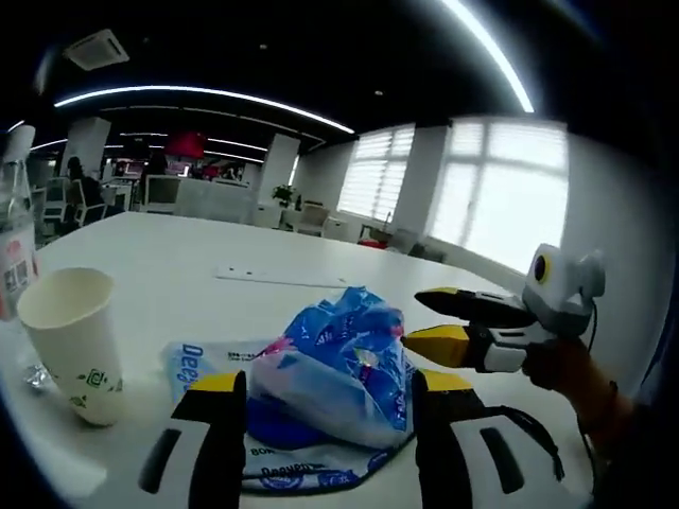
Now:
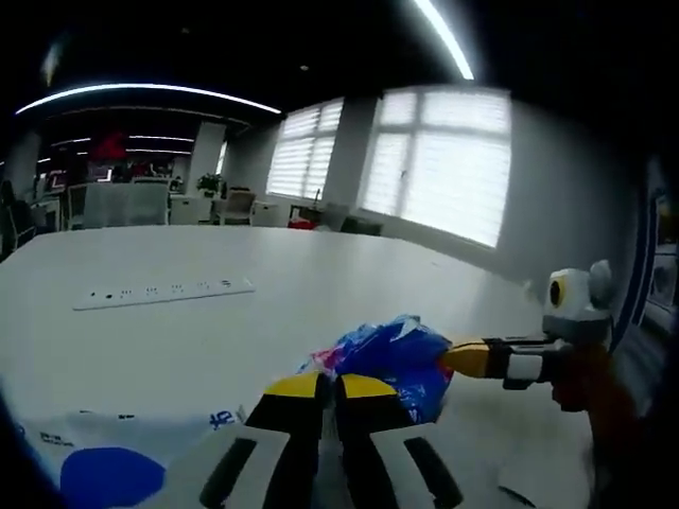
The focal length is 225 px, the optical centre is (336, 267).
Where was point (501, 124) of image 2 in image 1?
[560, 160]
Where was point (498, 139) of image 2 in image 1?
[557, 175]
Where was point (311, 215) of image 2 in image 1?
[381, 237]
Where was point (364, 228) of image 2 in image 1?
[430, 255]
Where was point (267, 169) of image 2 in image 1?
[340, 186]
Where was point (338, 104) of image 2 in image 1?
[410, 130]
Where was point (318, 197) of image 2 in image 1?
[388, 220]
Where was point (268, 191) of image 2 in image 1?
[340, 208]
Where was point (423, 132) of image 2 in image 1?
[489, 164]
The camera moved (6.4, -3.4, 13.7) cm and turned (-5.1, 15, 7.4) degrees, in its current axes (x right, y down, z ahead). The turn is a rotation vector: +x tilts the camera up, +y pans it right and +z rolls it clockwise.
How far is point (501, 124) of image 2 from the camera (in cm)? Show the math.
In image 1: (560, 160)
Lens distortion: too large to triangulate
Depth by eye ≈ 144.7 cm
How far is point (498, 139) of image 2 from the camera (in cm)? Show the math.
In image 1: (557, 175)
Lens distortion: too large to triangulate
Depth by eye ≈ 151.6 cm
